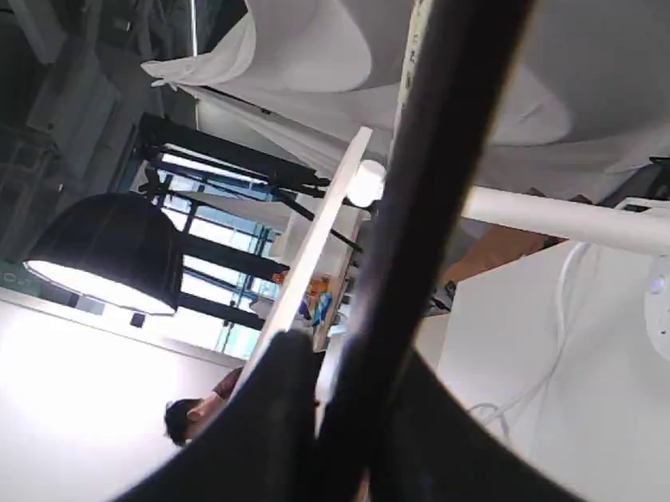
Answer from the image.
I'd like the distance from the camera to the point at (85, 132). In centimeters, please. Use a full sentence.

The estimated depth of the point at (85, 132) from the camera is 584.0 centimeters.

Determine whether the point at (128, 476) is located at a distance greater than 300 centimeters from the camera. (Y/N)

Y

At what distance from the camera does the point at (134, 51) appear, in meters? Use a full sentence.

The camera sees the point at (134, 51) at a depth of 6.031 meters.

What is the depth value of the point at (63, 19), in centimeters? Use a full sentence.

Seen from the camera, the point at (63, 19) lies at a depth of 533.9 centimeters.

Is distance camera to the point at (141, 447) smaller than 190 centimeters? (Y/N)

N

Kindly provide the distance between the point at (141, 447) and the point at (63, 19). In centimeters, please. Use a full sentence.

A string stretched from the point at (141, 447) to the point at (63, 19) would measure 330.5 centimeters.

